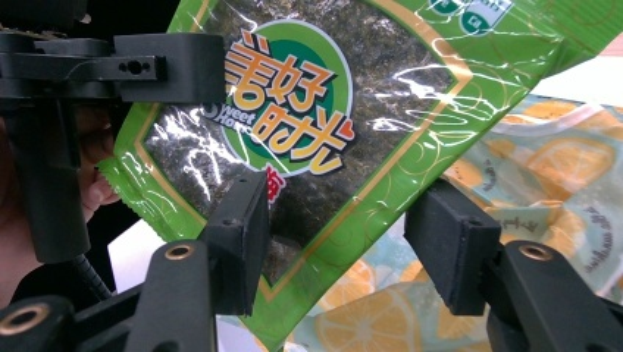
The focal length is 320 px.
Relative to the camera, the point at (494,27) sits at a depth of 9.1 centimeters.
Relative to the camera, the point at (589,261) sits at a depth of 13.5 centimeters.
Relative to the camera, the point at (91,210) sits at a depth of 17.8 centimeters.
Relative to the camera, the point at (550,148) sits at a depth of 17.8 centimeters.
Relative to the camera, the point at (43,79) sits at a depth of 10.9 centimeters.
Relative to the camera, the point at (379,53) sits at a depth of 10.2 centimeters.
